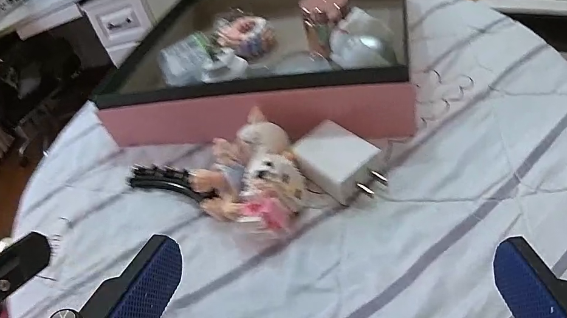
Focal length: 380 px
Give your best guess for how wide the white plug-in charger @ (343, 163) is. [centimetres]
Something like 5.5 centimetres.
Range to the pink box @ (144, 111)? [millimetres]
That's 287 millimetres.
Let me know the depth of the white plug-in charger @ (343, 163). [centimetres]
I'd say 23.4 centimetres.
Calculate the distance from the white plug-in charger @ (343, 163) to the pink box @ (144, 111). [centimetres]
They're about 17.8 centimetres apart.
